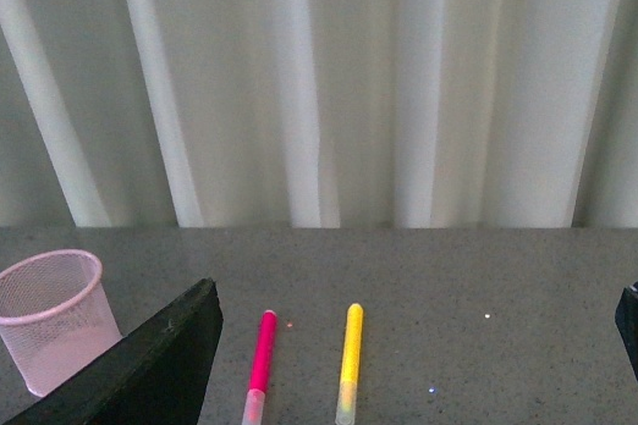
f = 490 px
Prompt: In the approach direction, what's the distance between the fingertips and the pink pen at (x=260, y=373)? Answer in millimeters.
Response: 208

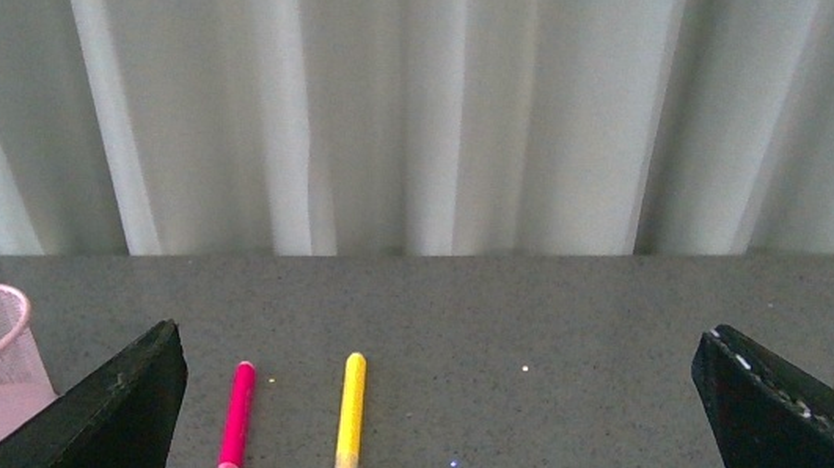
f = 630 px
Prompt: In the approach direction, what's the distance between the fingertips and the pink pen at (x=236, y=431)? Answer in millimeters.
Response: 217

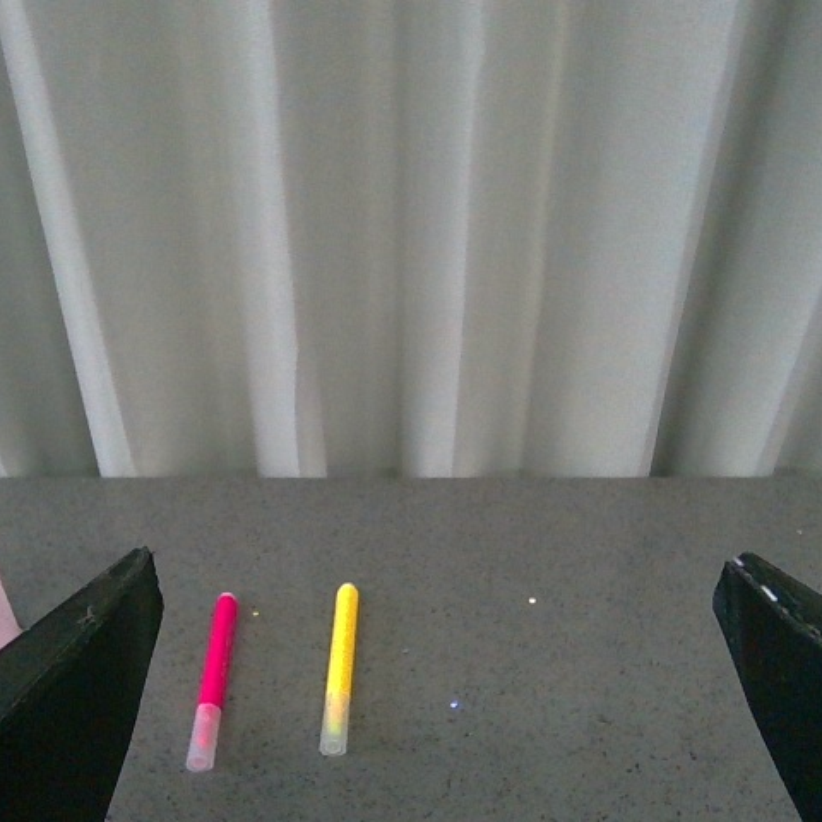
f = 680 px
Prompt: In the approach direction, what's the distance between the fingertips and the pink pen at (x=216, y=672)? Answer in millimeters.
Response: 214

